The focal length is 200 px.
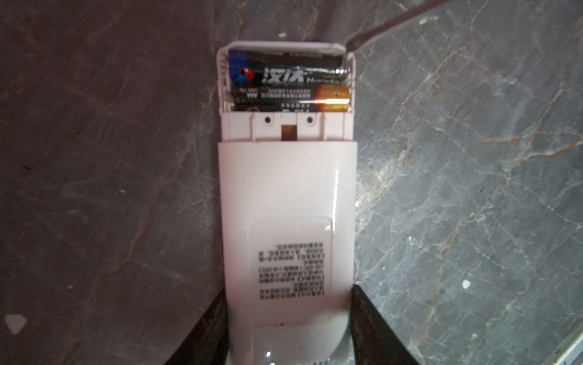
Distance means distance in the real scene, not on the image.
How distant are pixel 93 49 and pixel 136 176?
0.05m

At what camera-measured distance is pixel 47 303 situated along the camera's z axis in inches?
3.55

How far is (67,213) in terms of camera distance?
8.6 cm

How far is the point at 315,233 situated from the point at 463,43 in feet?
0.35

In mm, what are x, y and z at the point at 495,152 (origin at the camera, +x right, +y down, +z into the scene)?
(103, -13, 102)

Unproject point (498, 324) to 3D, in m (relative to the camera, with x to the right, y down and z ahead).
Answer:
(0.118, 0.076, 0.116)

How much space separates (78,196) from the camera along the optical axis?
8.6 centimetres

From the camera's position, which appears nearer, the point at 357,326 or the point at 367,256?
the point at 357,326

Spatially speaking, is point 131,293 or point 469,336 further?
point 469,336

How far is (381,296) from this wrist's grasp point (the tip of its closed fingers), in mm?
50

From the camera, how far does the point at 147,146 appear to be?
86mm

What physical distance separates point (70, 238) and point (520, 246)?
0.22 meters

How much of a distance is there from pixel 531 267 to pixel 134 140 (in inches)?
8.23

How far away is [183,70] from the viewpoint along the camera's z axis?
8.4 cm

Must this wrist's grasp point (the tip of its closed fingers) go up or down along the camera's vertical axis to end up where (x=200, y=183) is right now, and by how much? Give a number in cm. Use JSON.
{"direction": "up", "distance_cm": 5.0}

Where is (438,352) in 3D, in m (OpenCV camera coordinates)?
(0.084, 0.089, 0.114)

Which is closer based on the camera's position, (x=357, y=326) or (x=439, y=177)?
(x=357, y=326)

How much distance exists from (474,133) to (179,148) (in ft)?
0.45

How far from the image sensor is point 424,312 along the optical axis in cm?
11.0

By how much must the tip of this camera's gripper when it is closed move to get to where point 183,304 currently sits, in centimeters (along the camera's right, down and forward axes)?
(-4.8, 0.3, 0.1)

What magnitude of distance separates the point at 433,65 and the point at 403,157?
0.04m

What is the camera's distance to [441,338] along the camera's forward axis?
113 millimetres

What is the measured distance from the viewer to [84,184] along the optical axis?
8.6 cm

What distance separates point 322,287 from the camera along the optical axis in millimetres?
82

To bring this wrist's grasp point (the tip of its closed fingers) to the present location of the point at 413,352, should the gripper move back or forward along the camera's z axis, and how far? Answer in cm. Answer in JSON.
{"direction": "forward", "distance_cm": 1.8}
